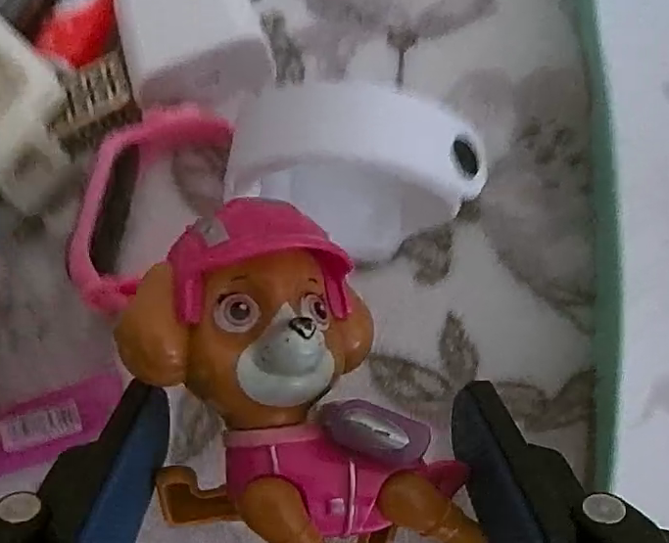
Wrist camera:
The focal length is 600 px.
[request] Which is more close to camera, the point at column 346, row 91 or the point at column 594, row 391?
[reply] The point at column 346, row 91.
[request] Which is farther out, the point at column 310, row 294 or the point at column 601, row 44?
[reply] The point at column 601, row 44.
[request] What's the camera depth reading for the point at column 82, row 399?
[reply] 0.143 metres.
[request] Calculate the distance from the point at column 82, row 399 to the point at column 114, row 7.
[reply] 0.125 metres.
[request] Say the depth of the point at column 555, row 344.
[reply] 0.147 metres.
